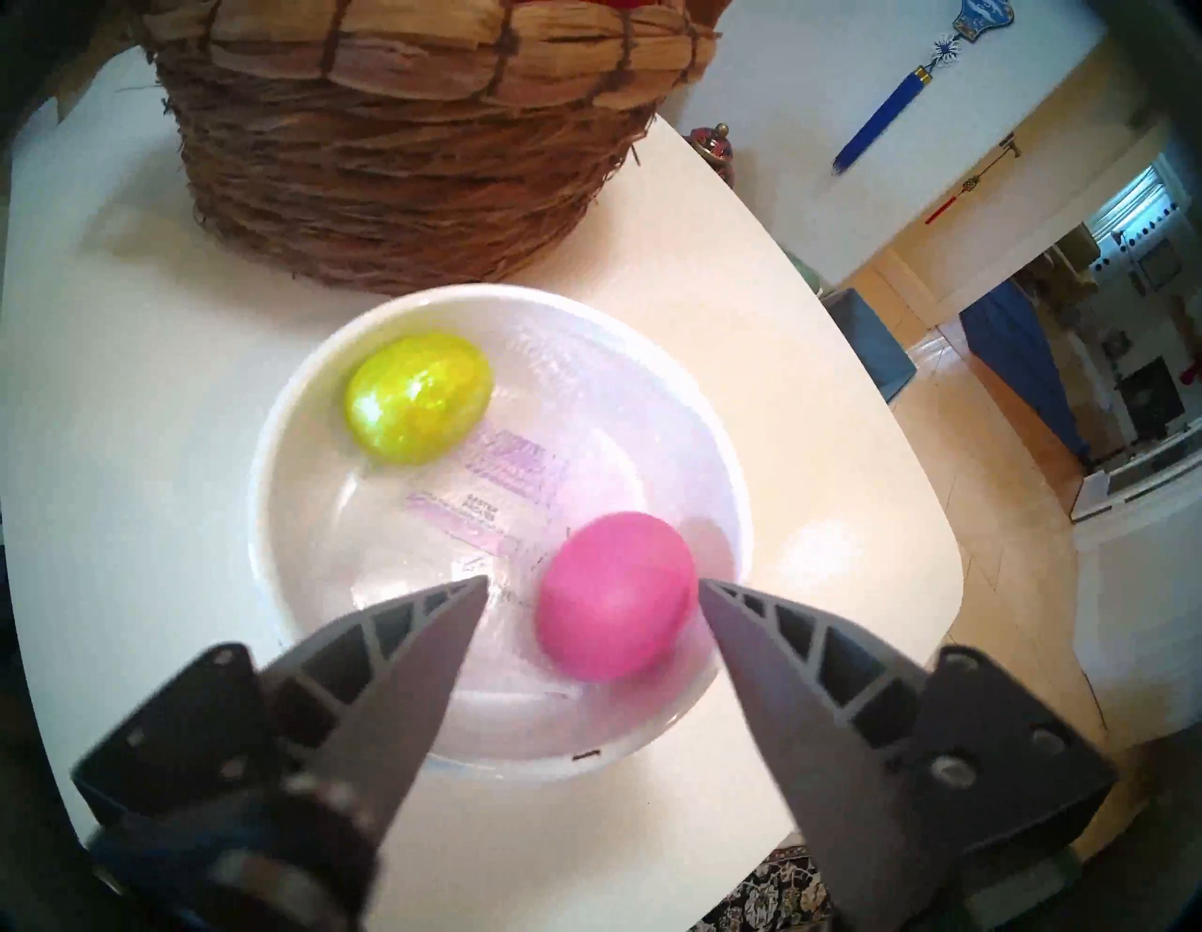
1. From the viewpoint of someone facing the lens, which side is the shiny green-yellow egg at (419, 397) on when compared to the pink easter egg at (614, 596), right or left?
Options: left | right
right
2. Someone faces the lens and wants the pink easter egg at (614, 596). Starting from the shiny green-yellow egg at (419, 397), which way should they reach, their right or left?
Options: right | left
left
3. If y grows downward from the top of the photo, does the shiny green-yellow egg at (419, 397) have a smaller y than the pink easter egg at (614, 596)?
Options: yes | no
yes
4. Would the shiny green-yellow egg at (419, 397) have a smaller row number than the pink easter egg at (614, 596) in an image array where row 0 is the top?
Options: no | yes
yes
